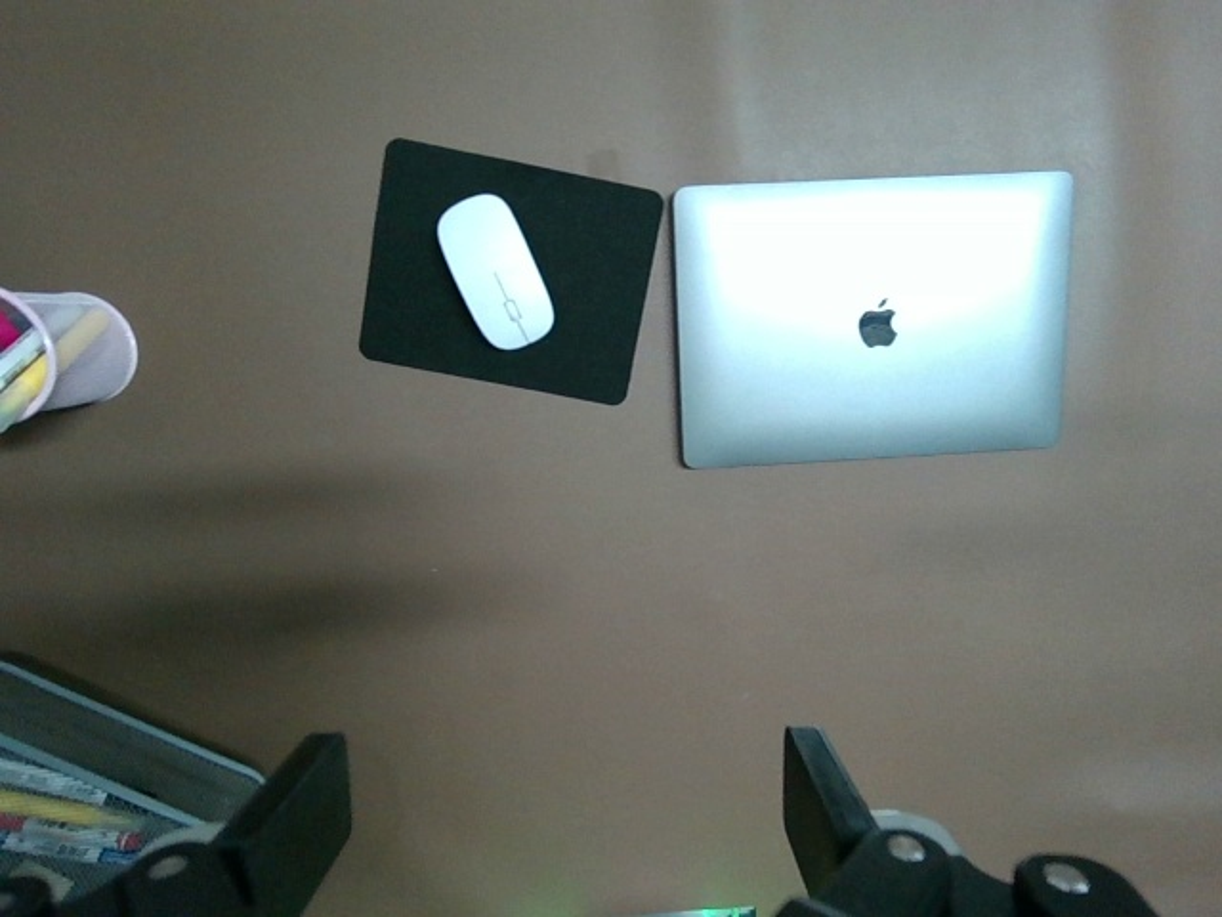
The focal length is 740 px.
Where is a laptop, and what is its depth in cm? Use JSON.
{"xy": [867, 316], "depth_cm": 56.4}
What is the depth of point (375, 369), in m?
0.562
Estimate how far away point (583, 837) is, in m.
0.644
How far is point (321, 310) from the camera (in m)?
0.552
